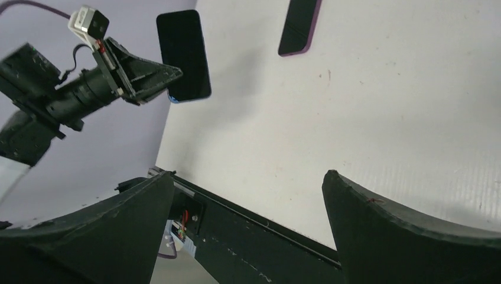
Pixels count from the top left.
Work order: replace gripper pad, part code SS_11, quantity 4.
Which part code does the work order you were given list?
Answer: The work order lists part code SS_11.
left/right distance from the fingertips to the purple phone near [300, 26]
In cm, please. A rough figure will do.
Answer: right by 9
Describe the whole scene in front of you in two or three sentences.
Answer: A white table fills much of the view, tilted by the camera angle, with a dark band along its near edge. At the upper left, a black robotic gripper reaches towards a flat black rectangle with a bluish lower edge, and a similar rectangle with a purplish edge sits near the top. My own dark fingers are visible along the bottom.
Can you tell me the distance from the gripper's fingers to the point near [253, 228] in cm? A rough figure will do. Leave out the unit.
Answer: 30
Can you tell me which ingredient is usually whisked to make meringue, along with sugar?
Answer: Egg whites
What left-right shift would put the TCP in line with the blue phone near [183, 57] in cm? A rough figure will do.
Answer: left by 11
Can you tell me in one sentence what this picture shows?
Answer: It shows a pale tabletop seen from my wrist camera, with a black robot gripper at a flat, dark, phone-like object near the table's edge and another phone-like object further along.
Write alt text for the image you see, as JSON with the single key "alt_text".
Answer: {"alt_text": "Tilted view of a white table with two dark phone-like objects, a black robot gripper at the upper left and two dark gripper fingers in the foreground."}
